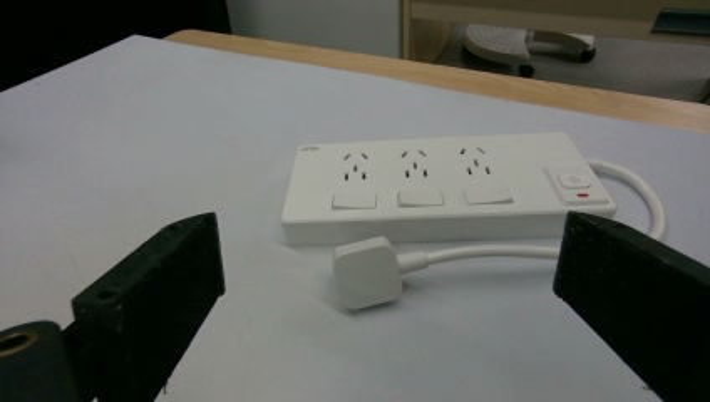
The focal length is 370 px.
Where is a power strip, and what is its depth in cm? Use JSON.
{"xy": [486, 188], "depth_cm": 24.2}
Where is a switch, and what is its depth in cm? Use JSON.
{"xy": [412, 198], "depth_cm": 24.0}
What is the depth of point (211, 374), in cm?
19.2
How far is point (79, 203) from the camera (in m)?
0.303
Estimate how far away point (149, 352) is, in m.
0.065
